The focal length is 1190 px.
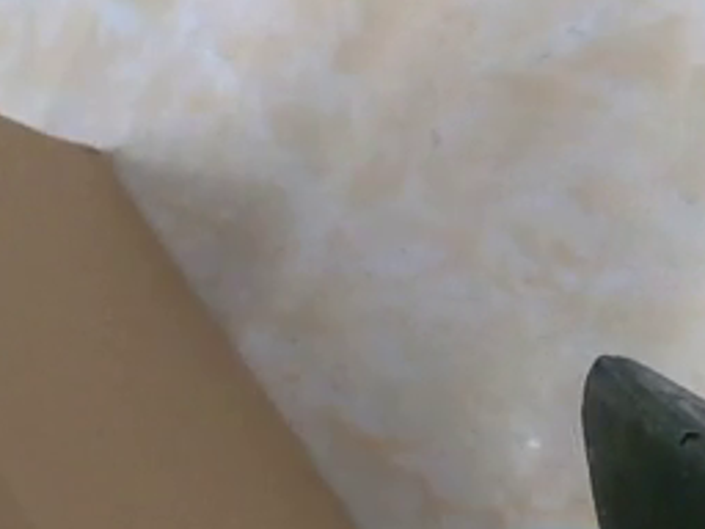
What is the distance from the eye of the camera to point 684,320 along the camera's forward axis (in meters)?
0.372

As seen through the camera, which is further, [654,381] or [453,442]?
[453,442]

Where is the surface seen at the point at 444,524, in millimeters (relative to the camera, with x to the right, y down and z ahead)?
(29, 83, 389)

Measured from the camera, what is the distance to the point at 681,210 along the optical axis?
0.376 meters

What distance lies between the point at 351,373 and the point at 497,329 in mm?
52

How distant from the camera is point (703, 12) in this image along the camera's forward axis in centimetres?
38.0

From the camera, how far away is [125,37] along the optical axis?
17.57 inches

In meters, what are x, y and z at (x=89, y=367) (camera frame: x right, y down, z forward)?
(-0.069, 0.027, 0.310)

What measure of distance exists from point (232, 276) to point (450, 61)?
10.6 cm

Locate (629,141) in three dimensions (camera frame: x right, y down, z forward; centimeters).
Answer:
(8.7, -3.9, 38.3)

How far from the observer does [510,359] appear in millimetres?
387

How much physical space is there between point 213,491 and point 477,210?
133 mm

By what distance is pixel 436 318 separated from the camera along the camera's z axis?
397 millimetres

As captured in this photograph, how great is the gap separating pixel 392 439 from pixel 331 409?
0.91 inches

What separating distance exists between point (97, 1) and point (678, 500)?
1.243 ft

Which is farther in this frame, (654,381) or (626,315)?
(626,315)

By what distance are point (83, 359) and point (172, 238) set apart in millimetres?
125

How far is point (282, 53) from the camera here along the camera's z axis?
1.394 feet

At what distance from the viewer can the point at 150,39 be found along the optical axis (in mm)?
443

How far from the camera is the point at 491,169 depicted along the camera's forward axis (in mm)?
396
